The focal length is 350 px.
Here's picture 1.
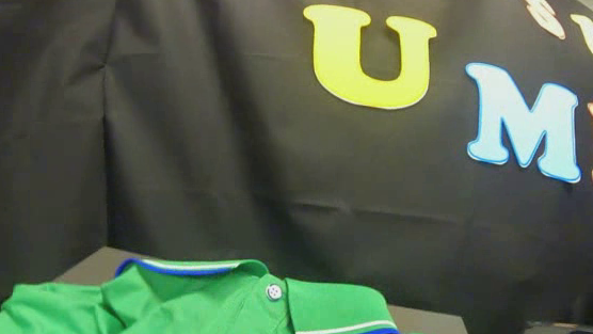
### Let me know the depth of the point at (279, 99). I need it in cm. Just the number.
81.5

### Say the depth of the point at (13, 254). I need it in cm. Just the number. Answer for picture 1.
53.9

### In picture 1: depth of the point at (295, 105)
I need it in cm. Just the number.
81.8

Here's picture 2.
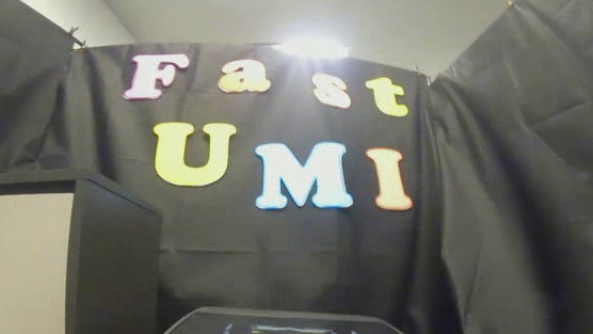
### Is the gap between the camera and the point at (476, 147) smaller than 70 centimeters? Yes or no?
no

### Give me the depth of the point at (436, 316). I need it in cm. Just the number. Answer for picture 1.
28.3

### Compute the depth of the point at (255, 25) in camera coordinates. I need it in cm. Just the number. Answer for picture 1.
79.3

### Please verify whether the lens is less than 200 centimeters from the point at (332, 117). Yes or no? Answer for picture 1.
yes

